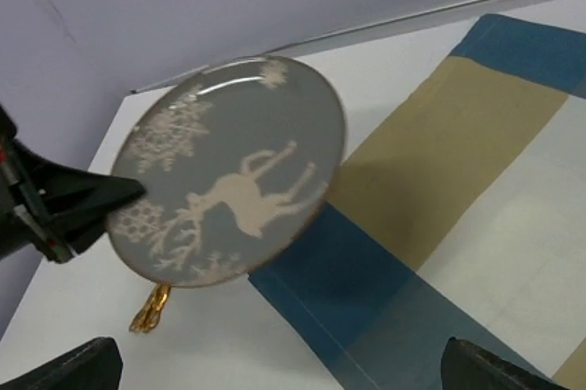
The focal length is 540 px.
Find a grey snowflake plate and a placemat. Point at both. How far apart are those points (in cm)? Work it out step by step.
Grey snowflake plate: pixel (234, 158), depth ≈ 43.5 cm
Placemat: pixel (526, 214), depth ≈ 42.2 cm
Gap in the image plane ≈ 23.4 cm
Depth gap = 43.5 − 42.2 = 1.3 cm
Distance = √(gap in the image plane² + depth gap²) = √(23.4² + 1.3²) = 23.4 cm
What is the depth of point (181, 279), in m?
0.400
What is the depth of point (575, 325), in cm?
36.2
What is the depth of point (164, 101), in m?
0.489
